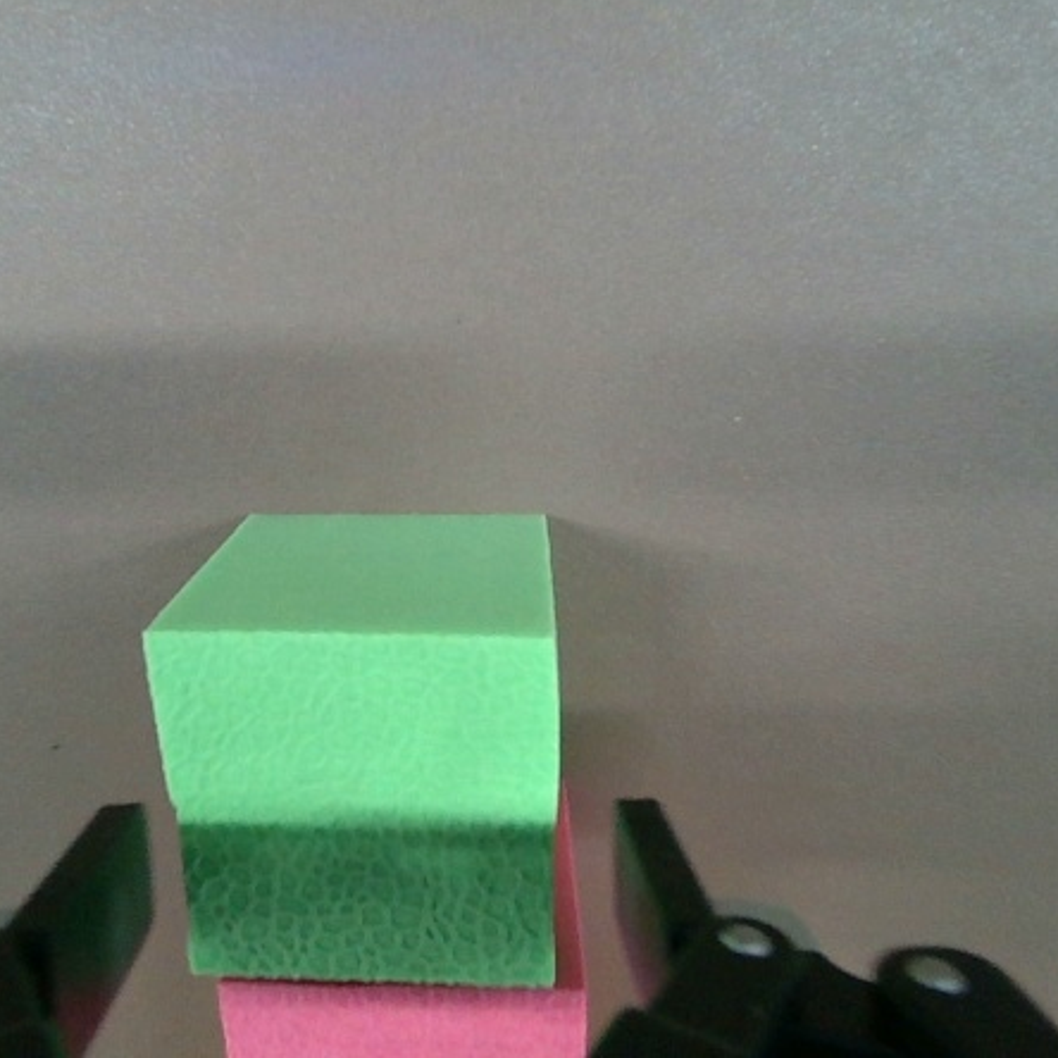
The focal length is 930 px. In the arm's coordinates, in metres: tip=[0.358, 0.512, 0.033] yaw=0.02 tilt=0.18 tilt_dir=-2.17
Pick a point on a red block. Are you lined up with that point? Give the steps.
Red block: at (403, 1018)
Spot straight below the gripper: (383, 825)
Offset right in the image ≈ 0.007 m
Offset up in the image ≈ -0.014 m
Image right, in the arm's axes = (cos(yaw), sin(yaw)) = (cos(0.02), sin(0.02)) = (1.000, 0.020)
Image up, in the arm's axes = (-sin(yaw), cos(yaw)) = (-0.020, 1.000)
Move = offset right · image right + offset up · image up = 0.007 · (1.000, 0.020) + (-0.014) · (-0.020, 1.000) = (0.007, -0.014) m
New position = tip + move = (0.358, 0.512) + (0.007, -0.014) = (0.365, 0.498) m
Length of the move = √(0.007² + (-0.014)²) = 0.016 m
Lined up (within 0.02 m)? 0.016 < 0.02, so yes
